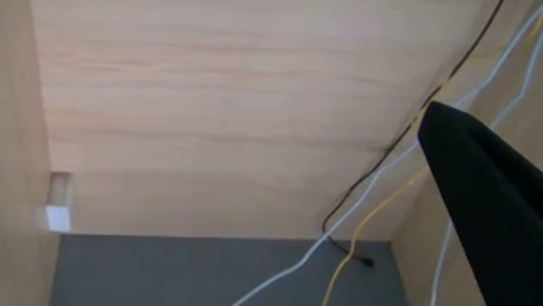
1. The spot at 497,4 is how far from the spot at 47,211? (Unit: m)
Estimated: 0.839 m.
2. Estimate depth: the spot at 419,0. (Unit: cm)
Around 91.9 cm.
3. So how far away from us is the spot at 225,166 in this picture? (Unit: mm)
The camera is 1134 mm from the spot at 225,166.
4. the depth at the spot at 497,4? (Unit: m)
The spot at 497,4 sits about 0.942 m away.
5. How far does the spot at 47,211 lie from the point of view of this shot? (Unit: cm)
Looks like 103.8 cm.
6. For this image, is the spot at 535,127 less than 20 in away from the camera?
No
